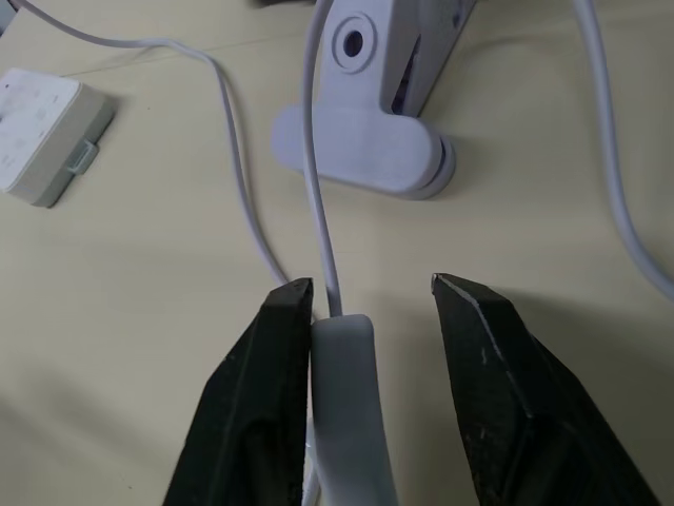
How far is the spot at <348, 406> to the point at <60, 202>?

28.1 centimetres

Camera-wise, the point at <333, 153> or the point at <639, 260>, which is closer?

the point at <639, 260>

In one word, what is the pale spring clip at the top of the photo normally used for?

Clamping

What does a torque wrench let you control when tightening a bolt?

How much torque is applied

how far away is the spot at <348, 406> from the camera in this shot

8.1 centimetres

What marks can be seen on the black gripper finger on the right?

It has pale scuffs and worn patches along its edges.

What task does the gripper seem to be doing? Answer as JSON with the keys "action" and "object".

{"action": "grasping", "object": "grey block-shaped part with a cable"}

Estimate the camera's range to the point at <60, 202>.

28.1 centimetres

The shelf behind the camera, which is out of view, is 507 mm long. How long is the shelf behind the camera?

The shelf is 507 mm long.

